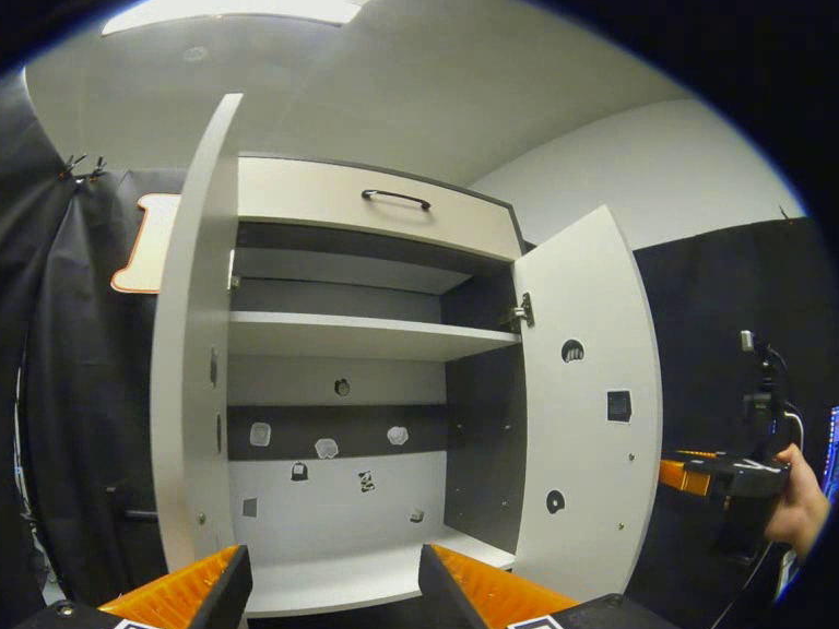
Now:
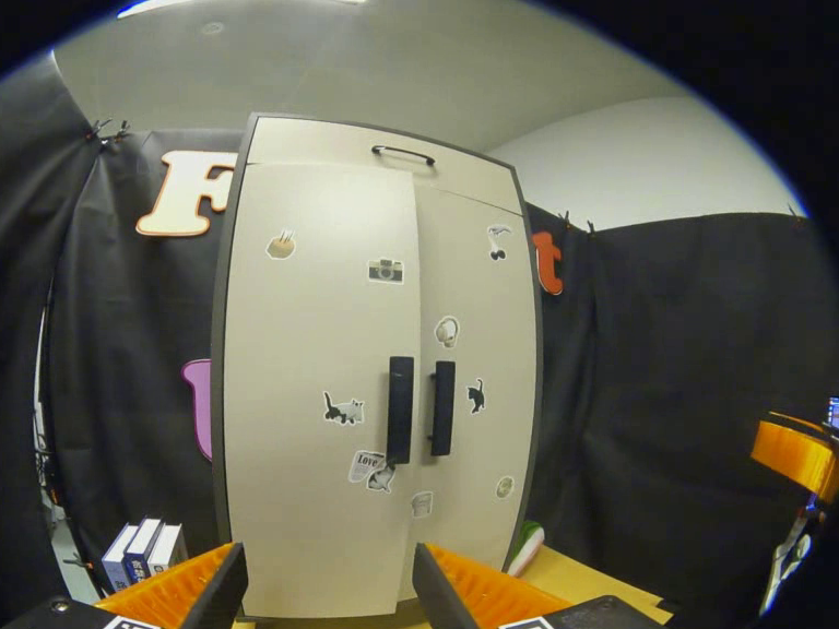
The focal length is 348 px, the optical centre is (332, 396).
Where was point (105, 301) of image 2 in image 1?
[82, 363]
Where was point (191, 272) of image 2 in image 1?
hidden
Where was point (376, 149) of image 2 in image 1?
[366, 193]
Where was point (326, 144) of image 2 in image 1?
[308, 188]
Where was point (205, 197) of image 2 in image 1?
hidden
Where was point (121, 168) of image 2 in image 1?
[96, 213]
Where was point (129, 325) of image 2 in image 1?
[108, 390]
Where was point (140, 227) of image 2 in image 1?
[115, 283]
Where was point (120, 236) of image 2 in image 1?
[96, 291]
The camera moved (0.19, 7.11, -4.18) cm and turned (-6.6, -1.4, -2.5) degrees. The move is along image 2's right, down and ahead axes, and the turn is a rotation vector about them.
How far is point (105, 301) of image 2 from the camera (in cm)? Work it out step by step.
Same point in image 1: (82, 363)
Lens distortion: too large to triangulate
Depth ≈ 63.9 cm
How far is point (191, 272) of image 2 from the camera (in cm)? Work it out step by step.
Same point in image 1: hidden, so can't triangulate
Depth ≈ 69.1 cm
